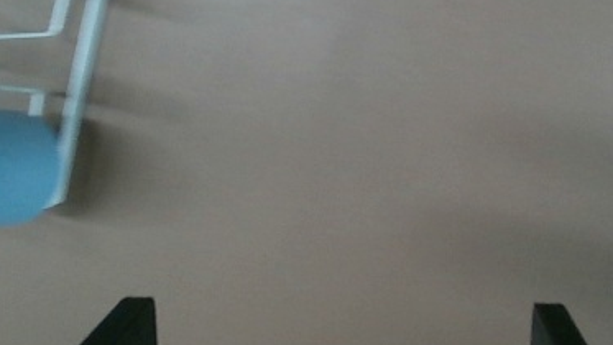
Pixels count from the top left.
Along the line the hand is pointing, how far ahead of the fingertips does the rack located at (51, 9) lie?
12.4 in.
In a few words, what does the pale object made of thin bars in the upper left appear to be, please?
Part of a wire rack
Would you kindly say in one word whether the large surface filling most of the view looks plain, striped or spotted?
Plain
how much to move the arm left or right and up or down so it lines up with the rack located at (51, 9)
9.4 in to the left, then 4.0 in up.
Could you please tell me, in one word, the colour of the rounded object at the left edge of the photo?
Blue
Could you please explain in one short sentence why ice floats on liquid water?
Ice floats because it is less dense than liquid water.
